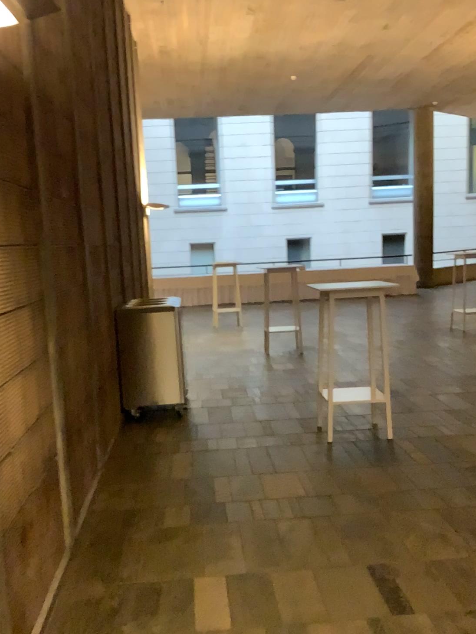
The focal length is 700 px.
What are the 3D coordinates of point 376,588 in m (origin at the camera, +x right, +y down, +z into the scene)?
(0.61, 1.19, 3.01)

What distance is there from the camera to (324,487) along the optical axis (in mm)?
4276

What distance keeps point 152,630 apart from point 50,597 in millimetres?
512

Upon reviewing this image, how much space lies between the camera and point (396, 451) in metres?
4.85

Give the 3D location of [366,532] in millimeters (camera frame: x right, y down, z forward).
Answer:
(672, 1126, 3588)

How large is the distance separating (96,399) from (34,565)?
199 cm

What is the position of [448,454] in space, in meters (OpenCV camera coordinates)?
(1.43, 0.94, 4.71)

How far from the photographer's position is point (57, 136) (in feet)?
12.4

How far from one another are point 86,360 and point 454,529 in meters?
2.46

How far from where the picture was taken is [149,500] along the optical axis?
4211 millimetres

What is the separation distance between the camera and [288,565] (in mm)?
3273

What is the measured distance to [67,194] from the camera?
408cm

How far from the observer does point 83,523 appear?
389 cm

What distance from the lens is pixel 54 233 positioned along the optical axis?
362 cm

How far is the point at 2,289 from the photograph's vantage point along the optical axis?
255 centimetres
